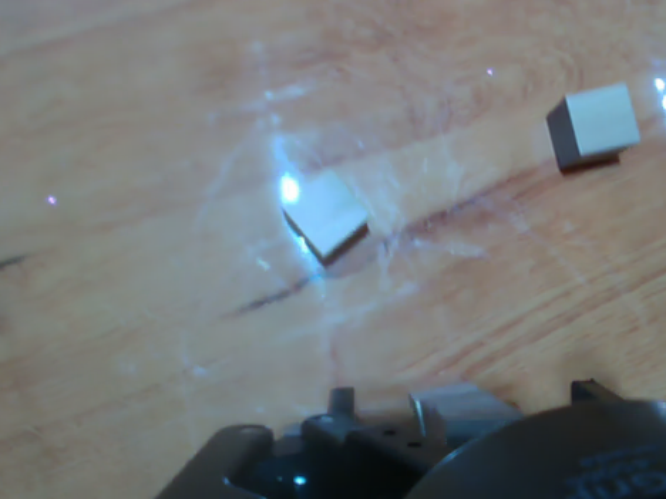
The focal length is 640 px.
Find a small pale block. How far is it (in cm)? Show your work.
Location: (592, 122)
Edge pixels: (584, 91), (601, 160)
Apparent size = sqrt((601 - 584)^2 + (160 - 91)^2) = 71 px
Real size: about 3.4 cm
Distance = focal length * real size / apparent size = 640 * 3.4 / 71 = 30.6 cm
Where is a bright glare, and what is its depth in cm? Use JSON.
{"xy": [289, 184], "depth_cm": 33.0}
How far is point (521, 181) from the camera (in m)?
0.334
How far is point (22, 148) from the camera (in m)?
0.327
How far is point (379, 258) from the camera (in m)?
0.329
